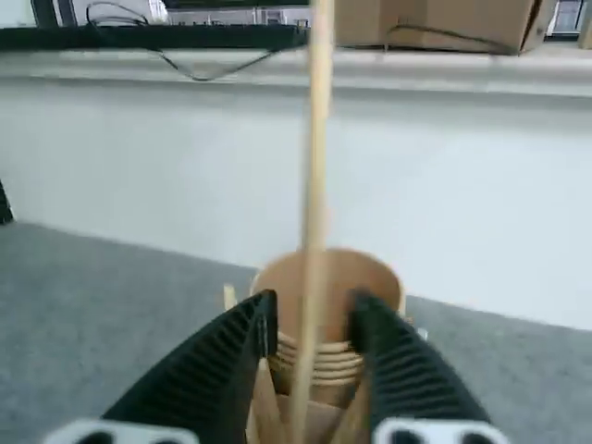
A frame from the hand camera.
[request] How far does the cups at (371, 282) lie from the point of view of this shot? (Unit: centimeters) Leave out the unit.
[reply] 22.5
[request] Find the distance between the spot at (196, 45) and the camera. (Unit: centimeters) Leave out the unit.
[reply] 42.6
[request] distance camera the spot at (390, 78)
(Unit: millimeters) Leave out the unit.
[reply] 375
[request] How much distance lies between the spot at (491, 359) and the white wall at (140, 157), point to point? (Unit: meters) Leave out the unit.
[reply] 0.461
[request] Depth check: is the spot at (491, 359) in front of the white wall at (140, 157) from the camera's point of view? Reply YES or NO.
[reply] YES
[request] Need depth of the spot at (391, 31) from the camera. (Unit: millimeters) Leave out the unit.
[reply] 369
